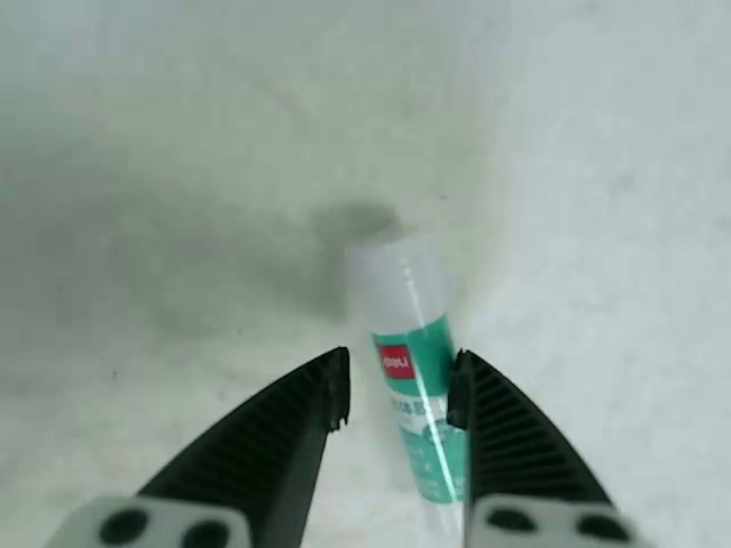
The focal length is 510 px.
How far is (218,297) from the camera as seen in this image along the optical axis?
140mm

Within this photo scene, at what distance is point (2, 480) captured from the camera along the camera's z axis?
145 mm

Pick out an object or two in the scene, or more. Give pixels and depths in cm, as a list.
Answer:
- white glue stick (402, 331): 13.0 cm

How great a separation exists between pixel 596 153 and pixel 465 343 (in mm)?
64

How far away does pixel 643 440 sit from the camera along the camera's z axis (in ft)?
0.563

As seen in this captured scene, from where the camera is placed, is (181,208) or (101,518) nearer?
(101,518)

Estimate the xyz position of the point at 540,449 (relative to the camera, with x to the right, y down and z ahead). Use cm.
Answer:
(3.2, 3.4, 10.0)

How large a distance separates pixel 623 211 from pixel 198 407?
134 mm

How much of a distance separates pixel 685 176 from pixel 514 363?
0.237 feet

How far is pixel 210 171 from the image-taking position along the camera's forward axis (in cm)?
13.1

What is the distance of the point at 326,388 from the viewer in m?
0.114

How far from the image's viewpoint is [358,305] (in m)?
0.147

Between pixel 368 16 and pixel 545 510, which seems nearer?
pixel 545 510

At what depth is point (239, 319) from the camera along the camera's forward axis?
0.143m

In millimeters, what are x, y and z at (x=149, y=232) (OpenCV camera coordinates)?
(-58, -11, 133)

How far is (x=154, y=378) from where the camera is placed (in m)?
0.144

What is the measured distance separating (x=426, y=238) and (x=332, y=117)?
0.127ft
